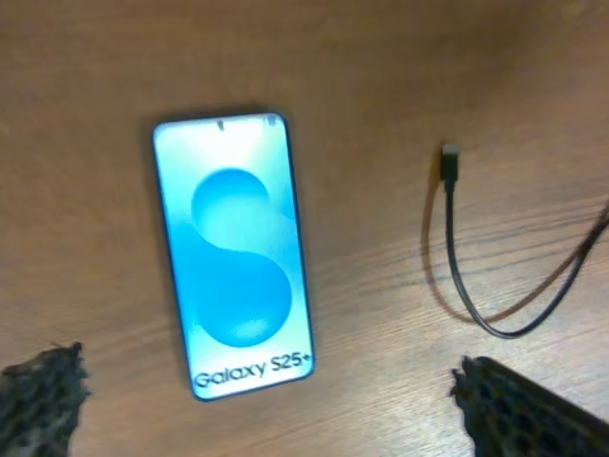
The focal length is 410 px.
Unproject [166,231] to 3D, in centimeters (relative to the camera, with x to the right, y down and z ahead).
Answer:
(-7.6, 0.2, 22.2)

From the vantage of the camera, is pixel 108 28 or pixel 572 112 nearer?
pixel 108 28

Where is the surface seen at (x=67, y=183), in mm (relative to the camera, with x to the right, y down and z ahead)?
(-124, -24, 207)

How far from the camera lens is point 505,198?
0.29m

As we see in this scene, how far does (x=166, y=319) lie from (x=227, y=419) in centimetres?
7.4

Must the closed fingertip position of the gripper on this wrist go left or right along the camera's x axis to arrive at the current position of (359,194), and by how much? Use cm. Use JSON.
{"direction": "right", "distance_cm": 4.1}

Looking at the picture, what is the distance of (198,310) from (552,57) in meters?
0.29

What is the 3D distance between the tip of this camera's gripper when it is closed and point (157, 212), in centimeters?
15.4

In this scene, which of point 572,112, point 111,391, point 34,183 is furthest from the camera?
point 572,112

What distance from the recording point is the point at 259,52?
0.23m

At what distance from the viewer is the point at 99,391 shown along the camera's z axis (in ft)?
0.73

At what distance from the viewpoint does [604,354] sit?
340mm

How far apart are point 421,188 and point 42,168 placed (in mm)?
222

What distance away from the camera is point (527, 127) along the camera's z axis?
29.6cm

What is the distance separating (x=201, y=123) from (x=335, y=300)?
13.3 cm

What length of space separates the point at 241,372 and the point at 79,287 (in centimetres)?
10.2

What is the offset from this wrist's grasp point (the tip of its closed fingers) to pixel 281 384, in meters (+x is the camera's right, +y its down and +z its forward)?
(-0.008, 0.062, 0.158)

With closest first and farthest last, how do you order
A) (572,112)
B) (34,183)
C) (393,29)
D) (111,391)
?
(34,183) < (111,391) < (393,29) < (572,112)

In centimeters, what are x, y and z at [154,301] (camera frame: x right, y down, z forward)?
(-8.5, 4.1, 22.6)

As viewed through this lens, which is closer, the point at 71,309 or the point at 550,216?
the point at 71,309

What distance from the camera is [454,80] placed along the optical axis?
274mm

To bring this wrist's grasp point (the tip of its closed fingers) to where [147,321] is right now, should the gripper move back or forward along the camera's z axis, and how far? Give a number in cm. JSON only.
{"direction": "forward", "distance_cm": 13.1}

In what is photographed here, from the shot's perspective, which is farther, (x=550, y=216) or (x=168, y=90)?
(x=550, y=216)

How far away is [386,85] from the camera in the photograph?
0.26 meters

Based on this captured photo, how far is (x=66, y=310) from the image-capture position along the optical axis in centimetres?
21.2

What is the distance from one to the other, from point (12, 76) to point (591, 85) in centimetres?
37.4

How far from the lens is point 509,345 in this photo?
1.012 feet
